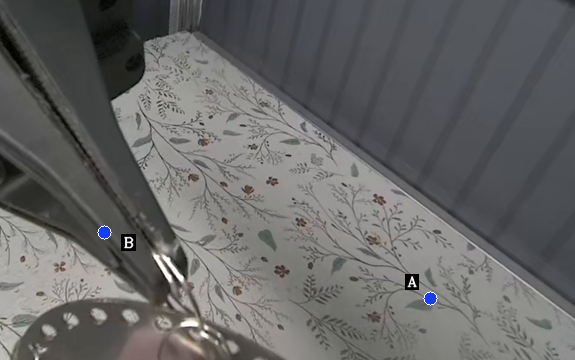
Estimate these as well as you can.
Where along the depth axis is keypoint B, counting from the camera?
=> 100 mm.
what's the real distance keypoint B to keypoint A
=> 538 mm.
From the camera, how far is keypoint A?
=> 589 mm.
